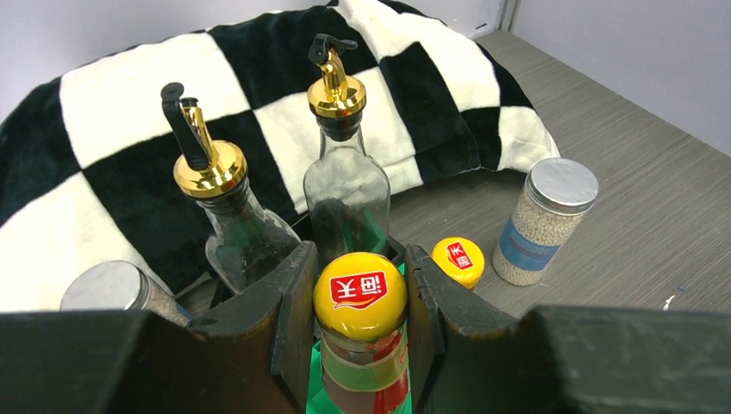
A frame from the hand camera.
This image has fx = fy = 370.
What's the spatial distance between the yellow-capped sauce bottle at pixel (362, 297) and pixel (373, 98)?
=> 29.5 centimetres
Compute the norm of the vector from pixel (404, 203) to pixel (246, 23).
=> 28.4 centimetres
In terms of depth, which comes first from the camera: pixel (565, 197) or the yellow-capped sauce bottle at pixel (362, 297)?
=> the yellow-capped sauce bottle at pixel (362, 297)
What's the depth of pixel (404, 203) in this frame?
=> 50.1 centimetres
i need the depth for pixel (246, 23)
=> 40.5 centimetres
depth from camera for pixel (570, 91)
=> 63.7 centimetres
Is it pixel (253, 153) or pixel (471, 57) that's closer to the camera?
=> pixel (253, 153)
